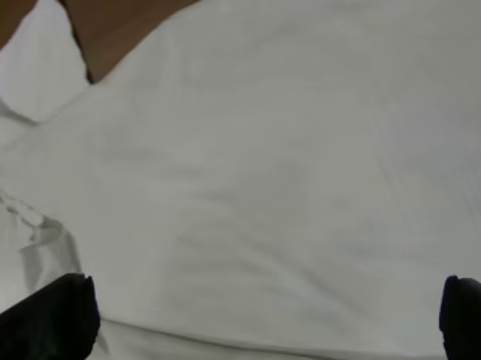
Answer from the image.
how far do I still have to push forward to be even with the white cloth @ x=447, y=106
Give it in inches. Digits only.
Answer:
6.5
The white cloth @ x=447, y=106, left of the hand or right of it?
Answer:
right
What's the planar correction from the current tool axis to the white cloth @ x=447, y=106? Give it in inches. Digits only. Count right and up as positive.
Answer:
3.7, -1.1
